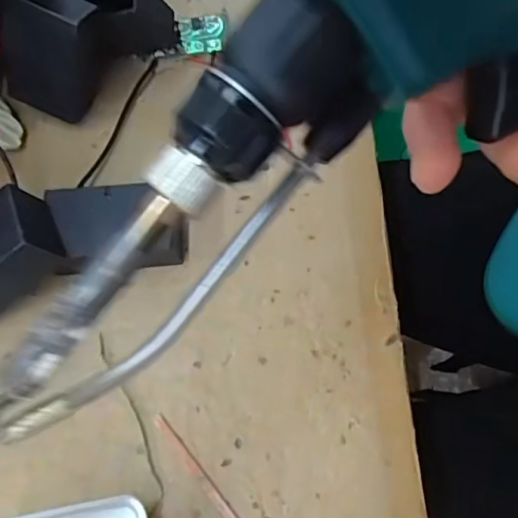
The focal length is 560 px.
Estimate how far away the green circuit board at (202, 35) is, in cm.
25.5
